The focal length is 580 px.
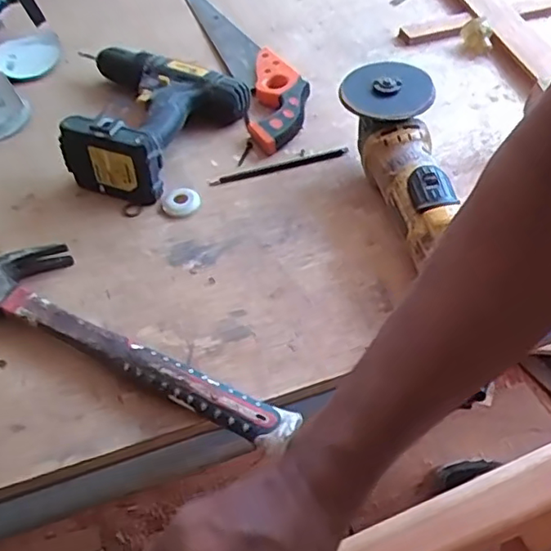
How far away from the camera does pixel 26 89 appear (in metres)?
0.74

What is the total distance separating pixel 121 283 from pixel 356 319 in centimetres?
22.4

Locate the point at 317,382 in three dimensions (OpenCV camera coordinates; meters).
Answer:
(0.035, 0.089, 0.484)

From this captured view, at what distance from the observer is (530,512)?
1.478 feet

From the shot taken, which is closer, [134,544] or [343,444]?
[343,444]

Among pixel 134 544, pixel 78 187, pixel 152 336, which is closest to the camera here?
pixel 152 336

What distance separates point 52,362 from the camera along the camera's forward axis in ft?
1.63

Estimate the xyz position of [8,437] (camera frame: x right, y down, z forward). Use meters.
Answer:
(-0.210, 0.128, 0.458)

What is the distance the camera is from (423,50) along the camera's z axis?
31.41 inches

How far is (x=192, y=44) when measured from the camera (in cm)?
80.3

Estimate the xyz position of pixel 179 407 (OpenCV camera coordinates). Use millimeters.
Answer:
(-76, 105, 462)

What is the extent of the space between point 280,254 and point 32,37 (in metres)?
0.54

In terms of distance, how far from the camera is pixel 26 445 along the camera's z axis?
45.4cm

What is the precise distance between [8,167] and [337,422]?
513 mm

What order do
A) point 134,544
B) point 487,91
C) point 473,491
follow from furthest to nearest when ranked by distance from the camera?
point 134,544 > point 487,91 > point 473,491

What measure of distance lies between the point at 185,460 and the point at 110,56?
0.51 m

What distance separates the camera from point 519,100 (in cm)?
72.0

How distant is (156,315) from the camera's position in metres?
0.53

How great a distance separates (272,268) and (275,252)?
21 mm

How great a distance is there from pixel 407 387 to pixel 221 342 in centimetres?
22.2

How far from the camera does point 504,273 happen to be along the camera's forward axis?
310 millimetres

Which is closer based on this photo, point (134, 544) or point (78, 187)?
point (78, 187)

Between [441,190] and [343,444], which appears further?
[441,190]
